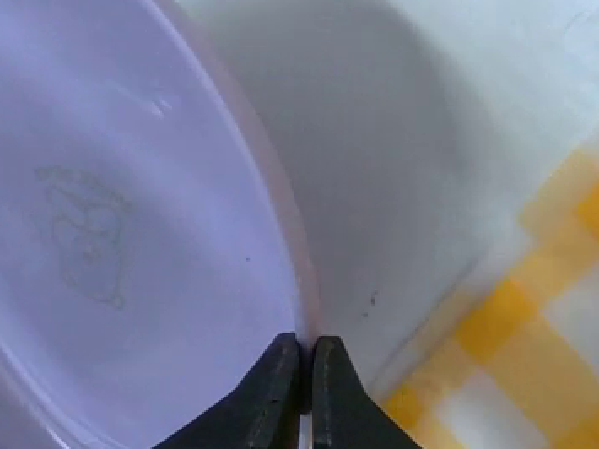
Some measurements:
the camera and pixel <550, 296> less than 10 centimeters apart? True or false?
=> false
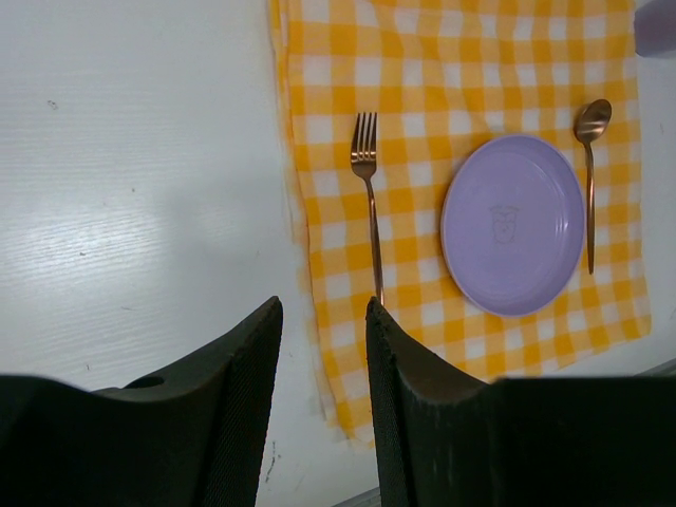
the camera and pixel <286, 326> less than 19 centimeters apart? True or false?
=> false
